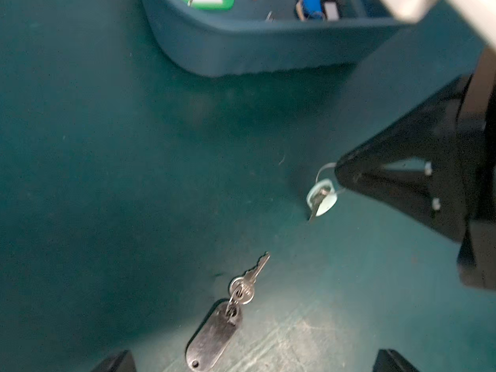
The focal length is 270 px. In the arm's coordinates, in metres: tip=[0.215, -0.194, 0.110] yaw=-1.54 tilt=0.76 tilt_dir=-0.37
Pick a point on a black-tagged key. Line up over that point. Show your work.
Black-tagged key: at (214, 335)
Where the gripper would land: (206, 308)
Error right in the image ~ 0.007 m
Error up in the image ~ -0.016 m
Image right, in the arm's axes = (cos(yaw), sin(yaw)) = (cos(-1.54), sin(-1.54)) = (0.031, -1.000)
Image up, in the arm's axes = (-sin(yaw), cos(yaw)) = (1.000, 0.031)
Move = error right * image right + error up * image up = 0.007 * (0.031, -1.000) + (-0.016) * (1.000, 0.031) = (-0.016, -0.007) m
New position = tip + move = (0.215, -0.194) + (-0.016, -0.007) = (0.199, -0.201) m
Length of the move = sqrt((-0.016)**2 + (-0.007)**2) = 0.017 m
Lined up to begin with (within 0.02 m)? 0.017 < 0.02, so yes
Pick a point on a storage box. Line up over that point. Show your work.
Storage box: at (248, 45)
Where the gripper would land: (206, 308)
Error right in the image ~ 0.012 m
Error up in the image ~ 0.156 m
Image right, in the arm's axes = (cos(yaw), sin(yaw)) = (cos(-1.54), sin(-1.54)) = (0.031, -1.000)
Image up, in the arm's axes = (-sin(yaw), cos(yaw)) = (1.000, 0.031)
Move = error right * image right + error up * image up = 0.012 * (0.031, -1.000) + 0.156 * (1.000, 0.031) = (0.156, -0.007) m
New position = tip + move = (0.215, -0.194) + (0.156, -0.007) = (0.371, -0.201) m
Length of the move = sqrt(0.156**2 + (-0.007)**2) = 0.156 m
Lined up to begin with (within 0.02 m)? 0.156 >= 0.02, so no
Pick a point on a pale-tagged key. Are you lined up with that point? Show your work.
Pale-tagged key: at (322, 198)
Where the gripper would land: (206, 308)
Error right in the image ~ 0.085 m
Error up in the image ~ 0.074 m
Image right, in the arm's axes = (cos(yaw), sin(yaw)) = (cos(-1.54), sin(-1.54)) = (0.031, -1.000)
Image up, in the arm's axes = (-sin(yaw), cos(yaw)) = (1.000, 0.031)
Move = error right * image right + error up * image up = 0.085 * (0.031, -1.000) + 0.074 * (1.000, 0.031) = (0.077, -0.083) m
New position = tip + move = (0.215, -0.194) + (0.077, -0.083) = (0.292, -0.277) m
Length of the move = sqrt(0.077**2 + (-0.083)**2) = 0.113 m
Lined up (within 0.02 m)? 0.113 >= 0.02, so no
